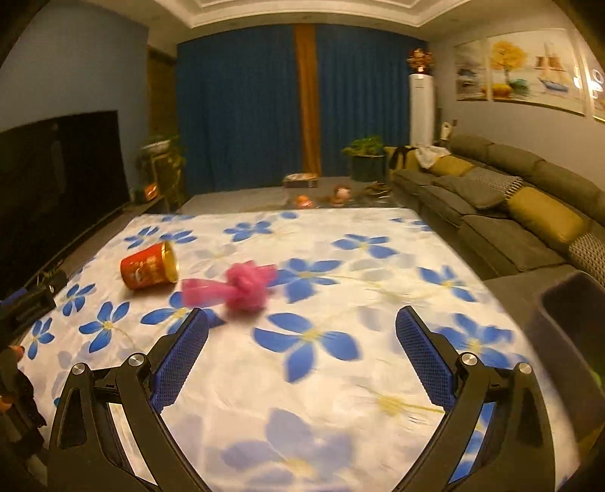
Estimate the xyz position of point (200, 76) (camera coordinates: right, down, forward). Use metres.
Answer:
(-1.408, -2.408, 2.409)

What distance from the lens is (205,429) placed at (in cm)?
14.1

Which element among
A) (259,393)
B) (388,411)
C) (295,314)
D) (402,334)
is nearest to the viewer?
(402,334)

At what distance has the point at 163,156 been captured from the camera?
6.080 feet

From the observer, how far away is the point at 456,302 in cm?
26.1

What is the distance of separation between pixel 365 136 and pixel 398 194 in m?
1.221

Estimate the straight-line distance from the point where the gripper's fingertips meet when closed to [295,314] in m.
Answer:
0.147

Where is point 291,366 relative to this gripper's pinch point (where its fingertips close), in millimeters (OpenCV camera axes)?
(-11, 78, 76)

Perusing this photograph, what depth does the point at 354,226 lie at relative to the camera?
1.561 feet

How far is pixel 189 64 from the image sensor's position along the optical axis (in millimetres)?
2282

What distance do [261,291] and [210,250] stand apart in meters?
0.204

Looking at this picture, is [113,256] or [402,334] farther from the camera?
[113,256]

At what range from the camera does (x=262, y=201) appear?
2.724 m

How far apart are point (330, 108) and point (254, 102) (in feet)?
3.399

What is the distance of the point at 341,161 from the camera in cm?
315.6

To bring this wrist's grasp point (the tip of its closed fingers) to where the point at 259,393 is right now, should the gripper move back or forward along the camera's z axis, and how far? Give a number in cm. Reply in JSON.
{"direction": "forward", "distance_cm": 5.0}

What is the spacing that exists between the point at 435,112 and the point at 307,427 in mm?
3790

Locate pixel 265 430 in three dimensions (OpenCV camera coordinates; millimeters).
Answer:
(-29, 148, 147)

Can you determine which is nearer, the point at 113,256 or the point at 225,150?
the point at 113,256

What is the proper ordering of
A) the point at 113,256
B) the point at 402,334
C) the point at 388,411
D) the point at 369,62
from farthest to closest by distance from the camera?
the point at 369,62 > the point at 113,256 > the point at 388,411 > the point at 402,334

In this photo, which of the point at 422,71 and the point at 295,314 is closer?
the point at 295,314

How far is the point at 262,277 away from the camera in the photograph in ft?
0.879

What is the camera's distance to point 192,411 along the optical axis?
6.12 inches

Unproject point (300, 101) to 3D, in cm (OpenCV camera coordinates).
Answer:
(-1.0, -196.9, 272.1)

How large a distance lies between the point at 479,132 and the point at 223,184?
3500 millimetres

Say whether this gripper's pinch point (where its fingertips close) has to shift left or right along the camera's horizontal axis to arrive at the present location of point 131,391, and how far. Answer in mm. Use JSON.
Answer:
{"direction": "left", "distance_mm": 53}

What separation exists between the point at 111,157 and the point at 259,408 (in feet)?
6.680
